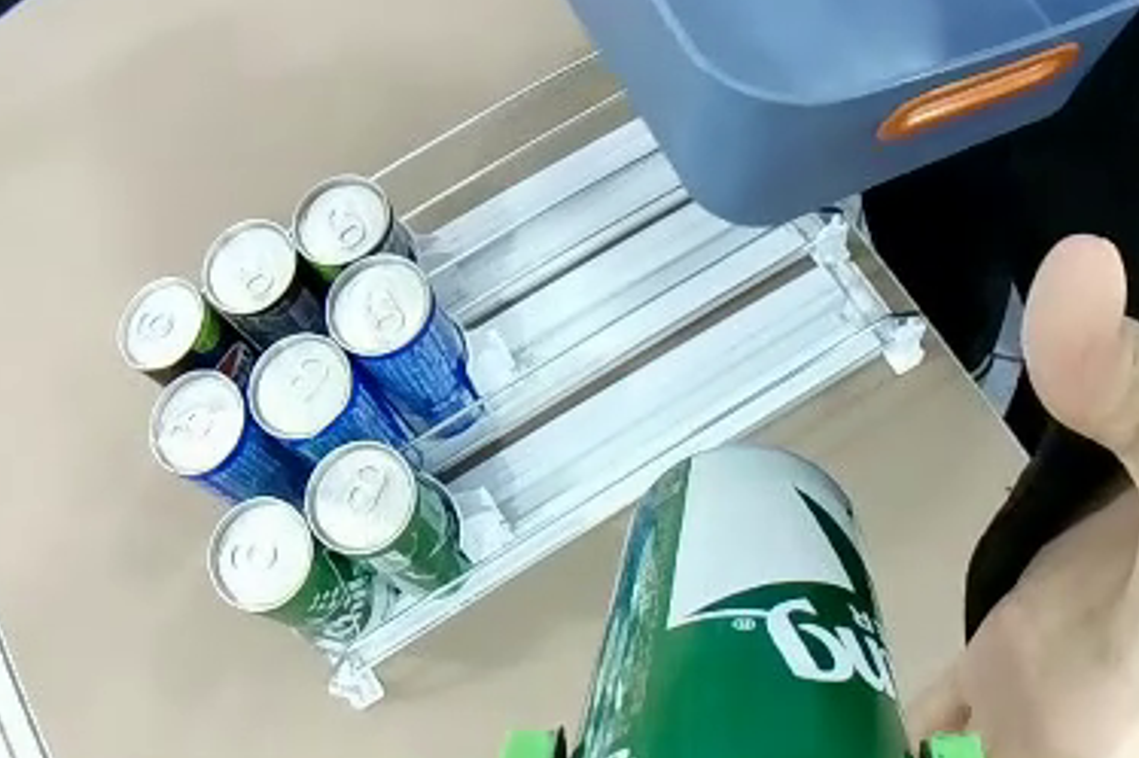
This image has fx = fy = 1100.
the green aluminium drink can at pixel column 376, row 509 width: 4 cm
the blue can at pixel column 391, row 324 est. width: 5 cm
